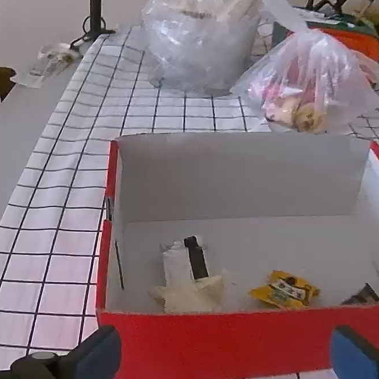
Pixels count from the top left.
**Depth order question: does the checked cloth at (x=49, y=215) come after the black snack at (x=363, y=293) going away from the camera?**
Yes

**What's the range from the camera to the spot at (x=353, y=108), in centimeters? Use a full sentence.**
The z-distance from the camera to the spot at (x=353, y=108) is 61.7 centimeters.

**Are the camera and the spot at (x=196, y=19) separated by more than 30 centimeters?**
Yes

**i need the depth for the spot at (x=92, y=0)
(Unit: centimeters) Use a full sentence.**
The z-distance from the camera to the spot at (x=92, y=0) is 84.4 centimeters.

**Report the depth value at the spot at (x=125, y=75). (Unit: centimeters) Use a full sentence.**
The range from the camera to the spot at (x=125, y=75) is 79.7 centimeters.

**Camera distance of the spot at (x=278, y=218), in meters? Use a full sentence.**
Looking through the camera, the spot at (x=278, y=218) is about 0.482 meters away.

